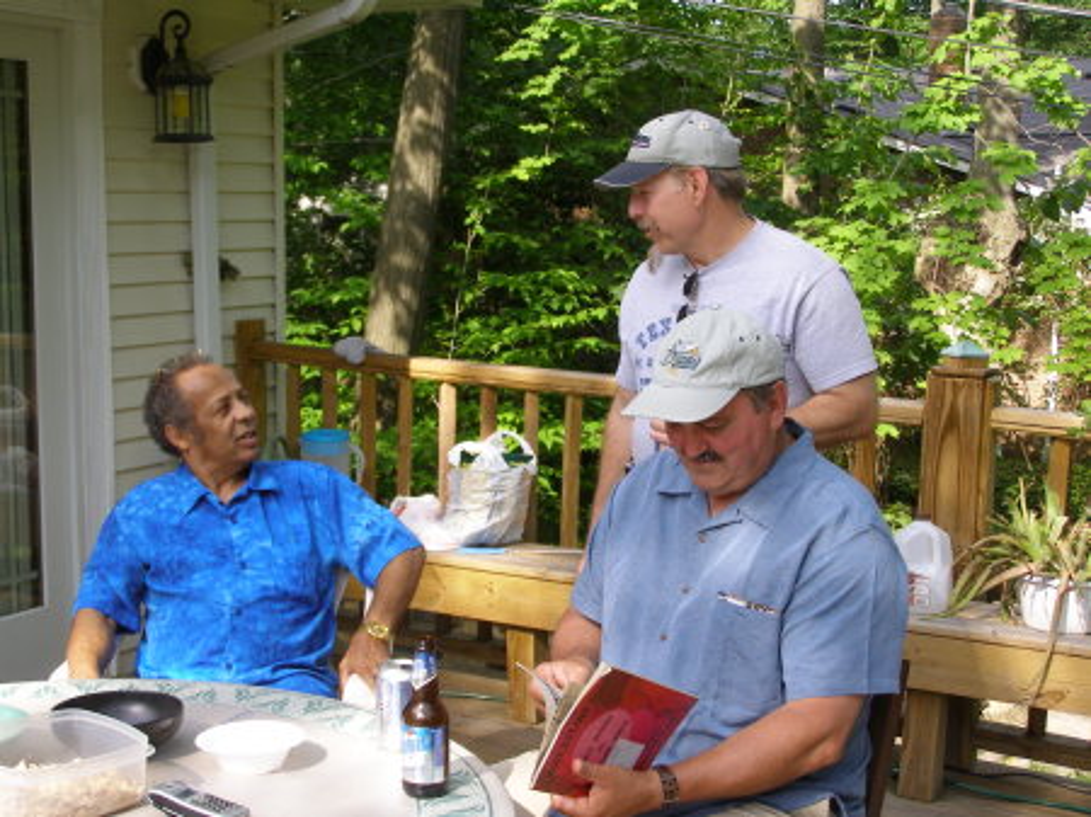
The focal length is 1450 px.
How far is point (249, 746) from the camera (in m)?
2.041
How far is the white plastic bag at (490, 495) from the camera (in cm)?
438.3
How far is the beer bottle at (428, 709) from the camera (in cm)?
198.4
